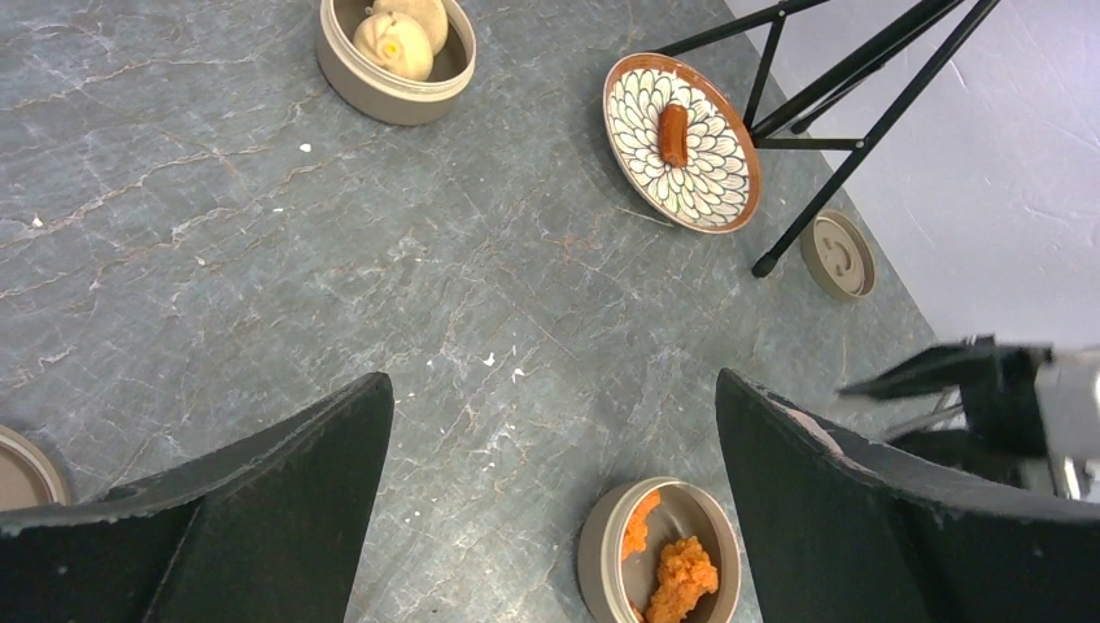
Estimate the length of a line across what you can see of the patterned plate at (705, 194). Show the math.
Real size ≈ 20.5 cm
Edge pixels: (613, 68), (747, 219)
Size in pixels = sqrt((747 - 613)^2 + (219 - 68)^2) = 202 px
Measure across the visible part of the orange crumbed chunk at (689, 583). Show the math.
Real size ≈ 4.1 cm
Edge pixels: (658, 576), (715, 590)
Size in pixels = sqrt((715 - 658)^2 + (590 - 576)^2) = 59 px
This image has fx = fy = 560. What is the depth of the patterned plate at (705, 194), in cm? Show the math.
Depth = focal length * real size / size in pixels = 560 * 20.5 / 202 = 56.8 cm
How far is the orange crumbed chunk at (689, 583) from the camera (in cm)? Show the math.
Depth = focal length * real size / size in pixels = 560 * 4.1 / 59 = 38.9 cm
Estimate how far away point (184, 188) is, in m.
0.353
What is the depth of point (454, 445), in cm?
38.7
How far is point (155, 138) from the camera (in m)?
0.354
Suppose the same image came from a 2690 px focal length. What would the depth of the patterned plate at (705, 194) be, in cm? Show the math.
Depth = focal length * real size / size in pixels = 2690 * 20.5 / 202 = 273.0 cm
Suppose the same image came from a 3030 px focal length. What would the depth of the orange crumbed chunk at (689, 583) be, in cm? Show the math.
Depth = focal length * real size / size in pixels = 3030 * 4.1 / 59 = 210.6 cm
